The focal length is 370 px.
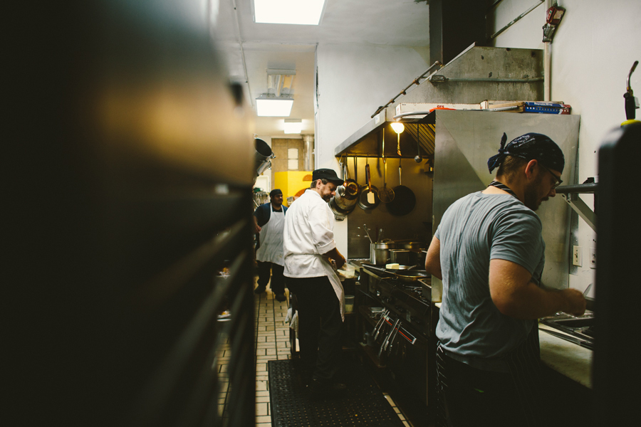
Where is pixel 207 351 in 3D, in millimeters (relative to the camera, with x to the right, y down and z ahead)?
(-134, 164, 438)

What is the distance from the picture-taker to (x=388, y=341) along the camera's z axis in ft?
8.83

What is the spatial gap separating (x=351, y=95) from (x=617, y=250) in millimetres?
4487

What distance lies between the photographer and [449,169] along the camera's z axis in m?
2.21

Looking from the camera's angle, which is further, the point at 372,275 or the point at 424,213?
the point at 424,213

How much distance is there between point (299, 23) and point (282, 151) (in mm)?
7631

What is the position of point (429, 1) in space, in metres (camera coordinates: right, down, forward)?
(1.05, -2.04, 3.55)

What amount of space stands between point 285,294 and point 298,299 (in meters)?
3.25

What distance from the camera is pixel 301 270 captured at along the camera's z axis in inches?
112

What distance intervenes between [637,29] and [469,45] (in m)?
1.41

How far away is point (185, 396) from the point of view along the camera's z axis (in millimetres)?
336

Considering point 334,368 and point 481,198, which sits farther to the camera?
point 334,368

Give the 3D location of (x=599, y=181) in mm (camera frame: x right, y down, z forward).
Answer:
(181, -21, 240)

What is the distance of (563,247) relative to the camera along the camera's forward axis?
2.29 meters

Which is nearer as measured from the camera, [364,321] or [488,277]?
[488,277]

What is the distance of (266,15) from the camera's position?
360cm

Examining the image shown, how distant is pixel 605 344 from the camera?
25cm

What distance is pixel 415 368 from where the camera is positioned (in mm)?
2336

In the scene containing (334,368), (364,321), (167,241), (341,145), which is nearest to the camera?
(167,241)

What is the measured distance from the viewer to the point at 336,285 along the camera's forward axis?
288 cm

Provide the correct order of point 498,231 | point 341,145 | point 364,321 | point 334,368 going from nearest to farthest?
point 498,231, point 334,368, point 364,321, point 341,145

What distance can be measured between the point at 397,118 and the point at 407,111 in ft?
0.27

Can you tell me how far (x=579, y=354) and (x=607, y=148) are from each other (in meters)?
1.80
